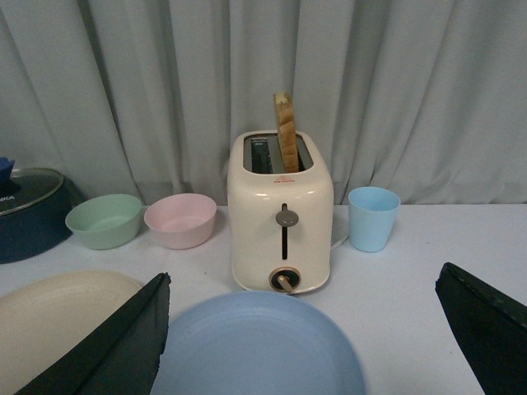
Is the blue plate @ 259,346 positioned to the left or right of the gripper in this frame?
Left

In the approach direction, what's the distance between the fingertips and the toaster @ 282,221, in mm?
Approximately 212 millimetres

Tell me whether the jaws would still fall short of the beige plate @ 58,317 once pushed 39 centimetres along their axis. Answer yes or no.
No

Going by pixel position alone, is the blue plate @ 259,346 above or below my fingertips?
Below

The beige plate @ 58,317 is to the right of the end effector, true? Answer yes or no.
No

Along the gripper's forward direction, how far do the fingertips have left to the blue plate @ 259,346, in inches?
Approximately 6.2 inches

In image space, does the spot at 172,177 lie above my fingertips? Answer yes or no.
Yes

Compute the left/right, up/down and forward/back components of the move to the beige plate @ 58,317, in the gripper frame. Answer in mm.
263 millimetres left, then 255 millimetres down, then 199 millimetres forward

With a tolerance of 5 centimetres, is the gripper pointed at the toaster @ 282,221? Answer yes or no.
No

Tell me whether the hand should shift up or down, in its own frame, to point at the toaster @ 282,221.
Down

